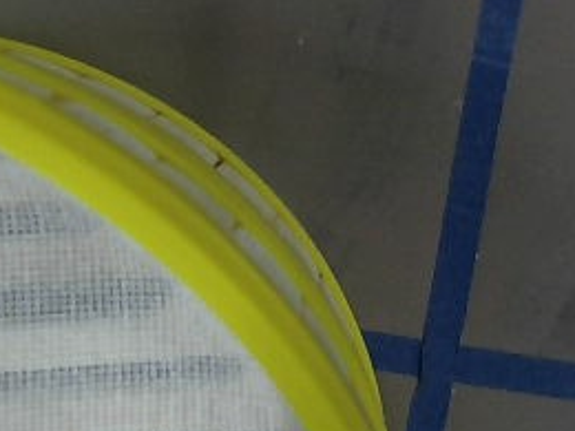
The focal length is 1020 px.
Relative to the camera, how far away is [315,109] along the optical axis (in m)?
0.269

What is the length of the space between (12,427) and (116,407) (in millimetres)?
19

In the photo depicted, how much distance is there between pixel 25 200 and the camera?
178mm

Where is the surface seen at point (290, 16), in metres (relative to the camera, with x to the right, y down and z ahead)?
(0.001, -0.051, 0.267)

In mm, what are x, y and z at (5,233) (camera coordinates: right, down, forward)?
(-48, 3, 180)

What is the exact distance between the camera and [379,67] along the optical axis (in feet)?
0.879

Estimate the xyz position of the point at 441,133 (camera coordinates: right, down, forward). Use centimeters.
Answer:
(4.1, -2.2, 26.9)

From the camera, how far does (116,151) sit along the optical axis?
15.6 centimetres

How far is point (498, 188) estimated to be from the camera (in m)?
0.271

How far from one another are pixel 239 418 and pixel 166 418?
0.013 metres

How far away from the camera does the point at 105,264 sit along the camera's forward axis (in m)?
0.181

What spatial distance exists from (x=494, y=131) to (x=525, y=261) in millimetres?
36

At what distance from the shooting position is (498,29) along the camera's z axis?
266mm

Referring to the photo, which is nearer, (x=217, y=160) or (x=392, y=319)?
(x=217, y=160)

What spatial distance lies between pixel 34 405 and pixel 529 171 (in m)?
0.145

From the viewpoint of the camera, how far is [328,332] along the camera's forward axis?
0.184 m

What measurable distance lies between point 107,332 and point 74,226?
20 millimetres

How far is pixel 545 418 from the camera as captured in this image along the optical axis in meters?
0.277

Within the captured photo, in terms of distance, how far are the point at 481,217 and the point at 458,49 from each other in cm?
4.5
